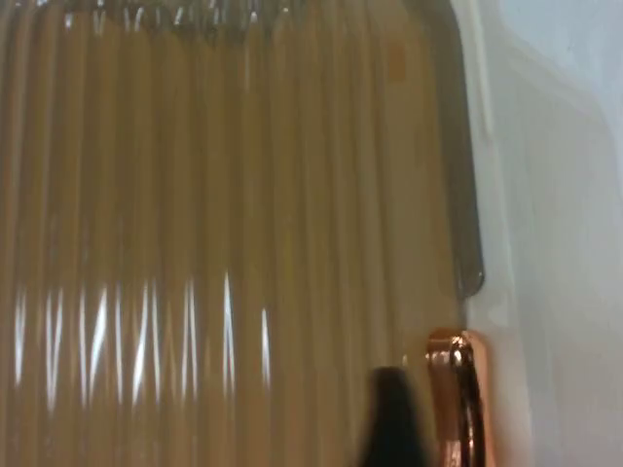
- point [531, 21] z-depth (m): 0.309
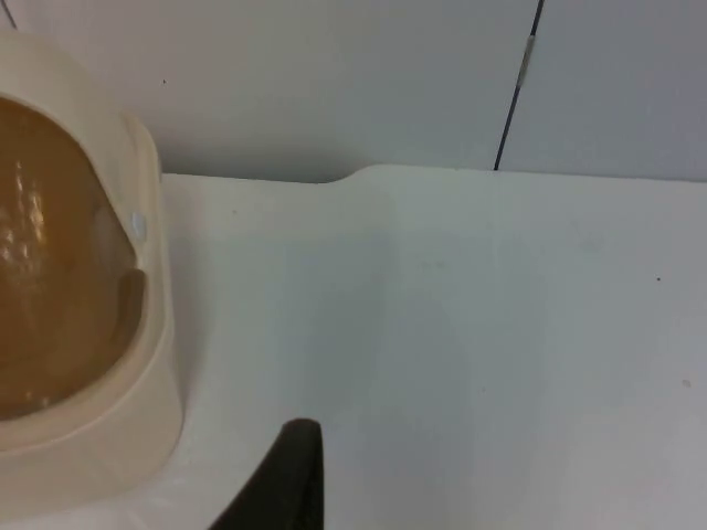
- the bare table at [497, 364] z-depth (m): 0.509
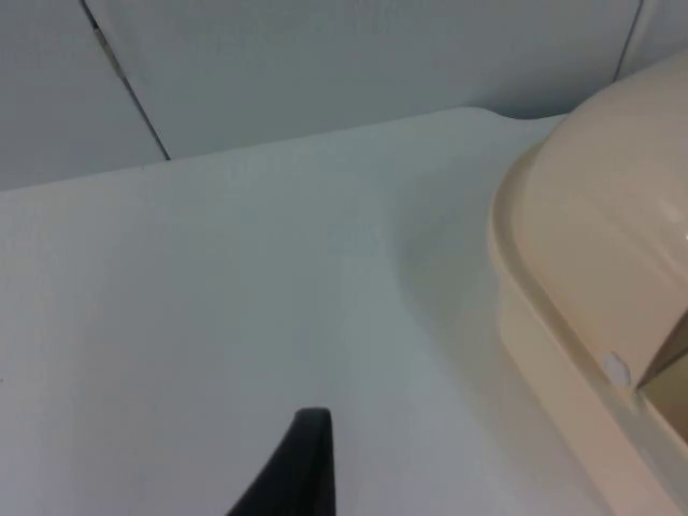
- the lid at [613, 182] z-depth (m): 0.278
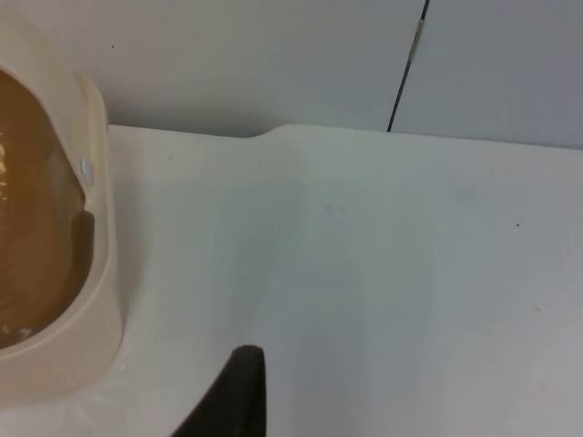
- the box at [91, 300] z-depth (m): 0.349
